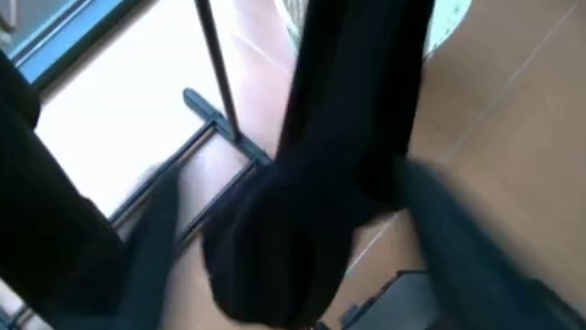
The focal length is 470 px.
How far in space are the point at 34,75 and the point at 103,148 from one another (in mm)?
268

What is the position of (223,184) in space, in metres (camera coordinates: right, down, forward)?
(-0.189, 0.052, 1.246)

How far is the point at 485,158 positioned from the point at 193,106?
0.80 m

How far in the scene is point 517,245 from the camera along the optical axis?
124.0cm

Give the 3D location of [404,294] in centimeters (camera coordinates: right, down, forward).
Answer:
(23.4, 27.8, 101.8)

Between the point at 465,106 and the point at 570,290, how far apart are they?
0.54 metres

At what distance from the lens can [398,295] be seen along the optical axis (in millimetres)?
1023

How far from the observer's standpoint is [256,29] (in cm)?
139.3

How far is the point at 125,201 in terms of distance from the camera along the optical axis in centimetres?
122.1

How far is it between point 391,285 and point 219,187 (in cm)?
50.2

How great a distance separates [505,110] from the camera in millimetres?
1362

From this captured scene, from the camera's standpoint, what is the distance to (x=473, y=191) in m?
1.28

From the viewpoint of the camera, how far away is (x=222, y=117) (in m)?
1.28

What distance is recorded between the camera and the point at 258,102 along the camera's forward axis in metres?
1.32

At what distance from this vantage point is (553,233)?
124.7cm

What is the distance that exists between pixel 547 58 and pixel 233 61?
895mm

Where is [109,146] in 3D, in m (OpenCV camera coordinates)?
(-0.503, -0.049, 1.260)

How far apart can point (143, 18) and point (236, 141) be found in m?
0.48
